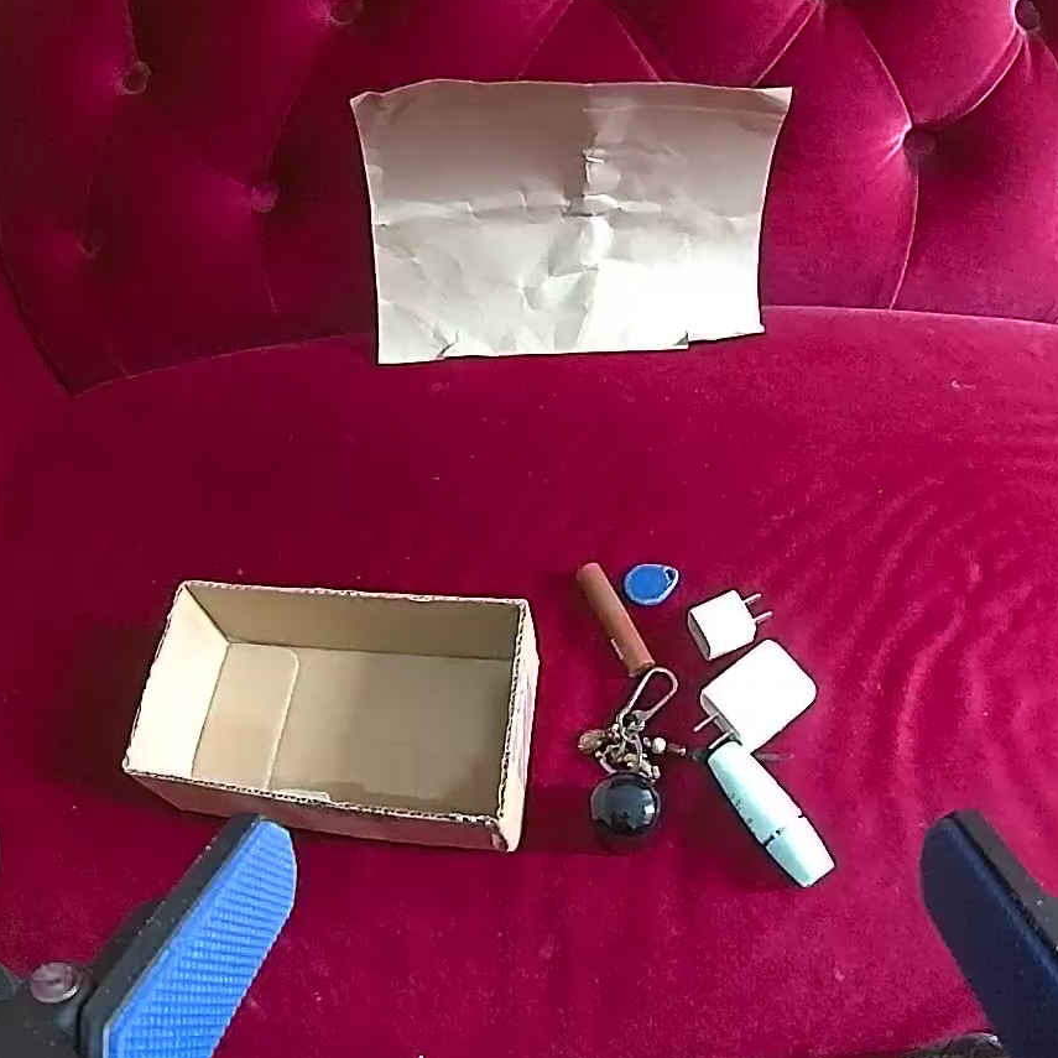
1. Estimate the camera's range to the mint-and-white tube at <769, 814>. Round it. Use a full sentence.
The mint-and-white tube at <769, 814> is at a depth of 37 centimetres.
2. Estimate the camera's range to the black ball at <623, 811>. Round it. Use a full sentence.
The black ball at <623, 811> is at a depth of 37 centimetres.
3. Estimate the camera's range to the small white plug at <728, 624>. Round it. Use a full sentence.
The small white plug at <728, 624> is at a depth of 43 centimetres.
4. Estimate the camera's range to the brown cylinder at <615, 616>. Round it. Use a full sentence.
The brown cylinder at <615, 616> is at a depth of 44 centimetres.
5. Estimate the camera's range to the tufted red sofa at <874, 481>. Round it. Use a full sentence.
The tufted red sofa at <874, 481> is at a depth of 50 centimetres.
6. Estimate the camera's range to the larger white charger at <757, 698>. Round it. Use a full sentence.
The larger white charger at <757, 698> is at a depth of 40 centimetres.
